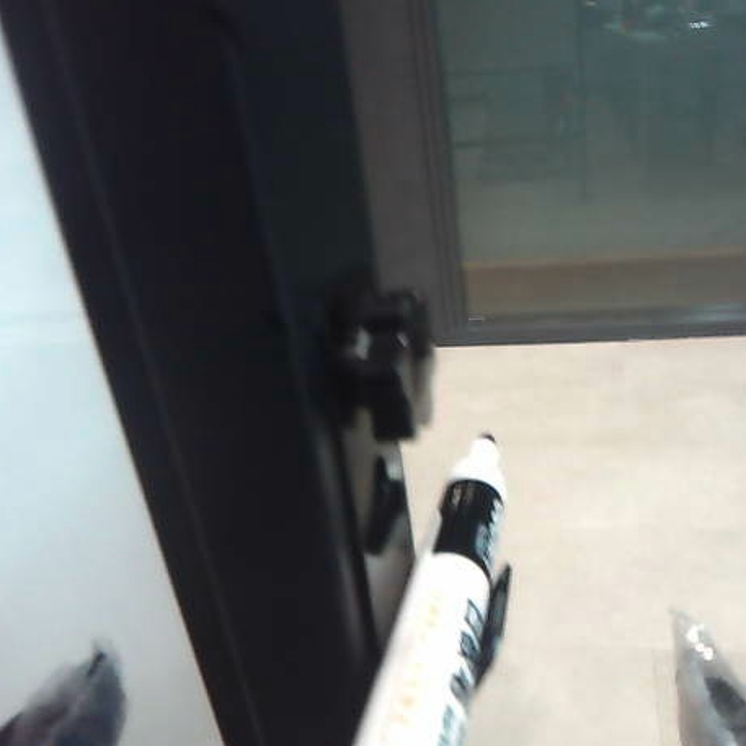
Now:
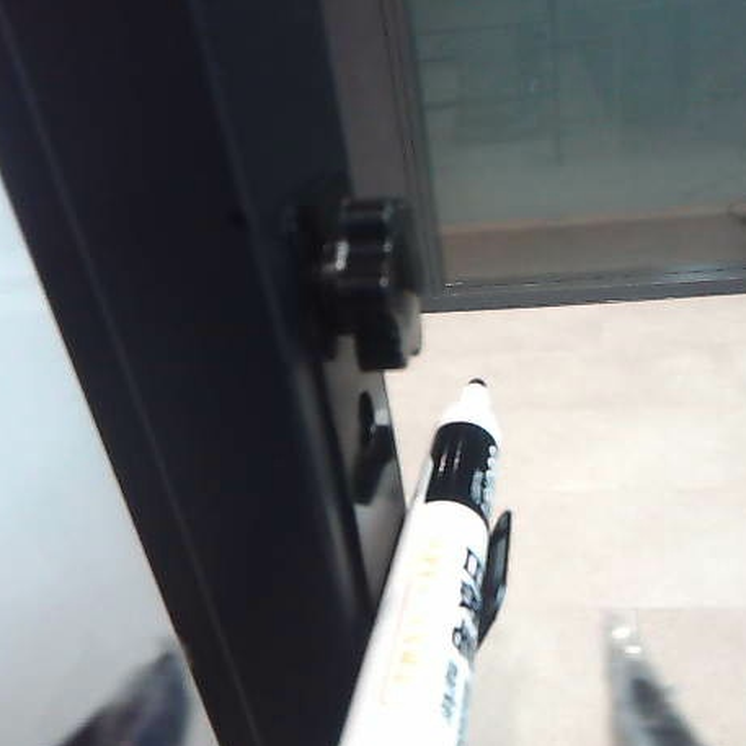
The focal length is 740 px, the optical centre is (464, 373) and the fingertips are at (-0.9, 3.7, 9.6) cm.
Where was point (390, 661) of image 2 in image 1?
[392, 703]
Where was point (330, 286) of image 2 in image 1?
[352, 371]
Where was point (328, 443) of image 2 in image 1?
[344, 498]
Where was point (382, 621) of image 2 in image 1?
[387, 665]
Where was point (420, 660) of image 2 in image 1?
[419, 703]
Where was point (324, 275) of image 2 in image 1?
[347, 361]
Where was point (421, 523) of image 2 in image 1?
[427, 574]
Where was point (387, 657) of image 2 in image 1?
[389, 699]
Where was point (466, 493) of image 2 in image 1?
[470, 547]
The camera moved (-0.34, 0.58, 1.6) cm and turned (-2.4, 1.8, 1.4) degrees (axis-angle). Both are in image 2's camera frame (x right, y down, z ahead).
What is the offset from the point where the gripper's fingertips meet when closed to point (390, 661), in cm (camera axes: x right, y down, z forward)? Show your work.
Match in image 1: (392, 703)
Lens distortion: small
With the camera's turn undone = (392, 703) rotated by (2.4, -1.8, -1.4) degrees = (378, 669)
Parallax in x = 378 - 390 = -12 px
Pixels from centre = 378 - 464 = -86 px
Depth = (focal length * move right - pixels from centre * move ahead) / parallax = (740 * (-0.34) - (-86) * 1.6) / (-12) = (-251.6 - (-137.6)) / (-12) = -114 / (-12) = 9.5 cm
Right of the camera = (x - centre x) * depth / focal length = (390 - 464) * 9.5 / 740 = -0.9 cm
Down from the camera = (y - centre y) * depth / focal length = (661 - 373) * 9.5 / 740 = 3.7 cm
From the fingertips = (right, down, depth) - fingertips = (-0.9, 3.7, 9.5) - (-0.9, 3.7, 9.6) = (0.0, 0.0, -0.1) cm
Between the fingers? yes
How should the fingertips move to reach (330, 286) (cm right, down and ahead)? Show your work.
Match in image 1: (352, 371)
Lens distortion: small
With the camera's turn undone = (352, 371) rotated by (2.4, -1.8, -1.4) degrees = (328, 343)
Parallax in y = 343 - 286 = 57 px
Pixels from centre = 343 - 373 = -30 px
Depth = (focal length * move down - pixels from centre * move ahead) / parallax = (740 * 0.58 - (-30) * 1.6) / 57 = (429.2 - (-48)) / 57 = 477.2 / 57 = 8.4 cm
Right of the camera = (x - centre x) * depth / focal length = (330 - 464) * 8.4 / 740 = -1.5 cm
Down from the camera = (y - centre y) * depth / focal length = (286 - 373) * 8.4 / 740 = -1.0 cm
From the fingertips = (right, down, depth) - fingertips = (-1.5, -1.0, 8.4) - (-0.9, 3.7, 9.6) = (-0.6, -4.7, -1.2) cm
Between the fingers? no
